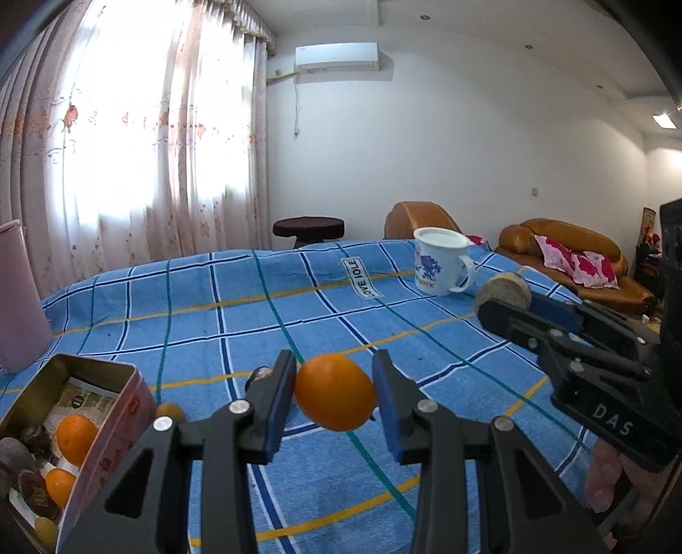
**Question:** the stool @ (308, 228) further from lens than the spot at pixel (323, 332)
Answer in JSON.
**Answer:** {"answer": true}

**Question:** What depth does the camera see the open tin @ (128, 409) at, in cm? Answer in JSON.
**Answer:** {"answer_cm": 13.8}

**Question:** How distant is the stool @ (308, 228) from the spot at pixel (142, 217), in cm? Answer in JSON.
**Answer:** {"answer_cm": 126.0}

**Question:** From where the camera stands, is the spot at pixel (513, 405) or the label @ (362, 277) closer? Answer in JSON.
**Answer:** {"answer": "spot at pixel (513, 405)"}

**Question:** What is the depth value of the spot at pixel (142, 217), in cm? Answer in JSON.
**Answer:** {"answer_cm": 101.2}

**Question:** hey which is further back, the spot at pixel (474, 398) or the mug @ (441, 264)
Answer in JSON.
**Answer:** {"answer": "mug @ (441, 264)"}

